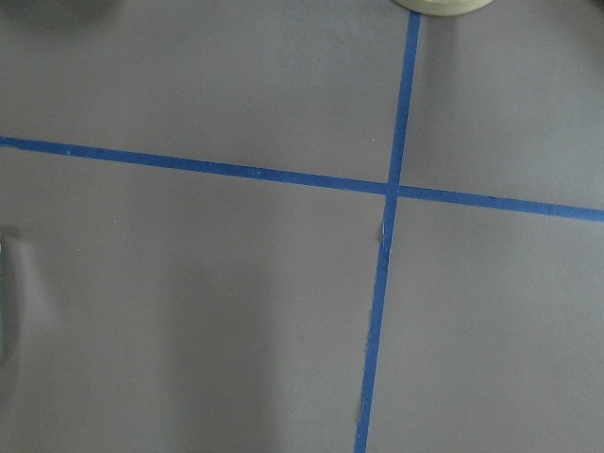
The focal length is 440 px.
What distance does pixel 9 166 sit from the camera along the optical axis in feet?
1.268

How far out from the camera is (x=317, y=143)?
38.3cm

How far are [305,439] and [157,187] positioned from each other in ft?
0.839

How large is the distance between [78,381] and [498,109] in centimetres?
43.9

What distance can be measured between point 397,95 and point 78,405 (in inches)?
15.38

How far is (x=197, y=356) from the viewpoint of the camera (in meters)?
0.382

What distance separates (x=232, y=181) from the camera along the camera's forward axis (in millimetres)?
384

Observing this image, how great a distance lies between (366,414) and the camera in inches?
14.93

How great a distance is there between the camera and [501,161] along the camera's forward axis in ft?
1.248

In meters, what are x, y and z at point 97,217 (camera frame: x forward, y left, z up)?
(0.385, 0.181, 0.007)

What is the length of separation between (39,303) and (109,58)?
22.6cm

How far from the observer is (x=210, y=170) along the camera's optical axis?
0.383m

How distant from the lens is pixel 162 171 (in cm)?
38.5

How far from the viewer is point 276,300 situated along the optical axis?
38.2cm

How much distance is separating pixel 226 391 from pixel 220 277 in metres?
0.099

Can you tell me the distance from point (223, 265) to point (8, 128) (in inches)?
8.94

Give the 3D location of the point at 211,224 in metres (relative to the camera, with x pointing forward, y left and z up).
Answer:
(0.383, 0.080, 0.001)

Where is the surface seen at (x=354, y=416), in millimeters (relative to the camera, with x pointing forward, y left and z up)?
(380, -44, -167)
